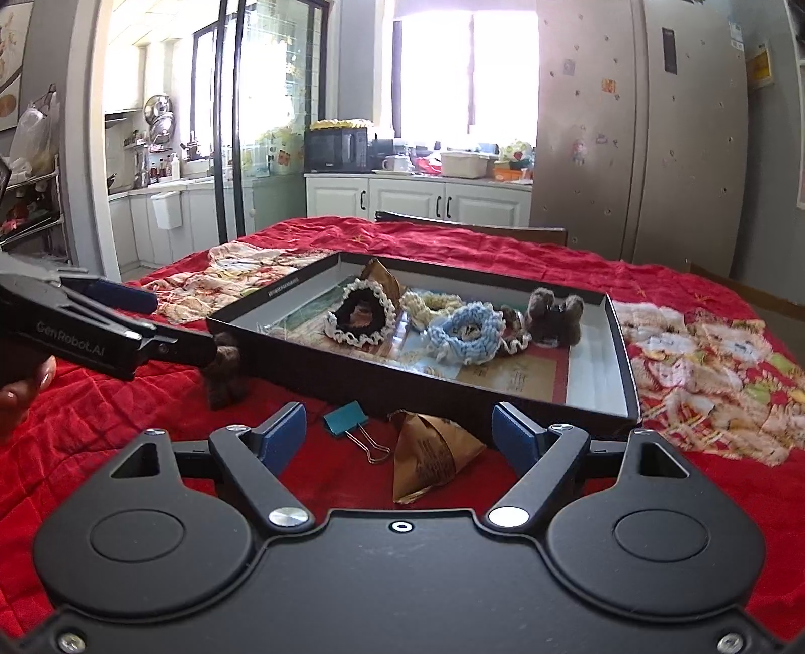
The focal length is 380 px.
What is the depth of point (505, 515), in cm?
5.7
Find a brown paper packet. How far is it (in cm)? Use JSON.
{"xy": [434, 448], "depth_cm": 17.7}
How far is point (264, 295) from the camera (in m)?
0.344
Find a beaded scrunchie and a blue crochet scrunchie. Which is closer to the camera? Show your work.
Beaded scrunchie: at (365, 292), depth ≈ 34.3 cm
Blue crochet scrunchie: at (443, 337), depth ≈ 29.2 cm
Depths: 29.2 < 34.3
Closer: blue crochet scrunchie
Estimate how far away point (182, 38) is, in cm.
262.3
